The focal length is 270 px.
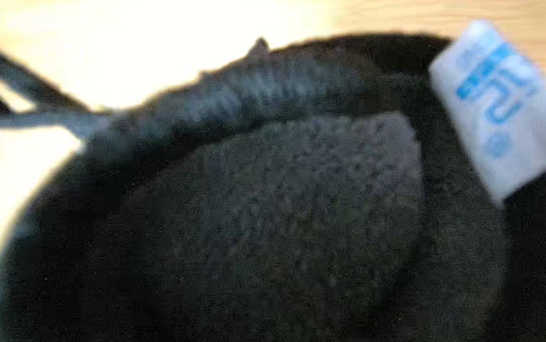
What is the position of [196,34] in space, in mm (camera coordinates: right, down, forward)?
(-89, -147, 307)

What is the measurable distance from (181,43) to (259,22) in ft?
0.333

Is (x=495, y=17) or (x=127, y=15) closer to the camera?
(x=495, y=17)

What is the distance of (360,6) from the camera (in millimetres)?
242

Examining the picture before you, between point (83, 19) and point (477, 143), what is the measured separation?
19.48 inches

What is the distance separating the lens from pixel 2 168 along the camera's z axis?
1.467ft

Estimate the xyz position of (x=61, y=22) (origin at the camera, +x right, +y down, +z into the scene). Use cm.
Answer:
(-32.4, -21.2, 39.9)

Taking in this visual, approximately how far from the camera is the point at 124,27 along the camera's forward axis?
350mm

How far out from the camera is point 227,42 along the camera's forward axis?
291 mm

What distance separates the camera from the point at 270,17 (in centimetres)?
27.3

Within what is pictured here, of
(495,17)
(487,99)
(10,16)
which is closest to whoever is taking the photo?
(487,99)

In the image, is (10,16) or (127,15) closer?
(127,15)

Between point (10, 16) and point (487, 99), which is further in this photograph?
point (10, 16)

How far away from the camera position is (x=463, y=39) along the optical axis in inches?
2.71

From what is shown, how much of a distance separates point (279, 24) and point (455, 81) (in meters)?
0.234

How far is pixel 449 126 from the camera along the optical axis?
7.2cm

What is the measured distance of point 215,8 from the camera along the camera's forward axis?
0.298 metres

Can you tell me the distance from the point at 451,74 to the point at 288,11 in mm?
234

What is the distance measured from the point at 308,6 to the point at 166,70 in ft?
0.581

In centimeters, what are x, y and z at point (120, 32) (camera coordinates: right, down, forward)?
(-20.5, -17.4, 35.3)

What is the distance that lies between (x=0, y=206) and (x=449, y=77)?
0.639 metres

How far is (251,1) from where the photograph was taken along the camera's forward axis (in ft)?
0.924

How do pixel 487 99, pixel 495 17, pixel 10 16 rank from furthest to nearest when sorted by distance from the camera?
pixel 10 16 → pixel 495 17 → pixel 487 99
